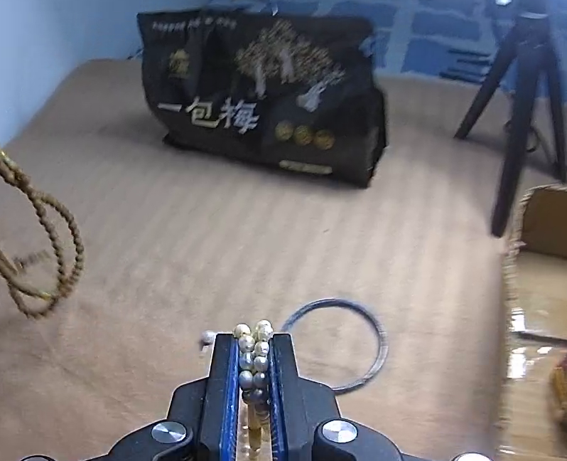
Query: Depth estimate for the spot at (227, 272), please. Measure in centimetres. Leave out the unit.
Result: 32.9
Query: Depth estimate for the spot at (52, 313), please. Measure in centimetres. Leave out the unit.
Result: 31.6
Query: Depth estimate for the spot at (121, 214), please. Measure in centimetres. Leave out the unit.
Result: 38.7
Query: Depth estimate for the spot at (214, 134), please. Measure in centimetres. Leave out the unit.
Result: 40.9
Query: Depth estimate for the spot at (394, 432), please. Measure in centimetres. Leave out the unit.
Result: 23.4
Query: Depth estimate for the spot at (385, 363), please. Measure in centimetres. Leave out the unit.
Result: 26.6
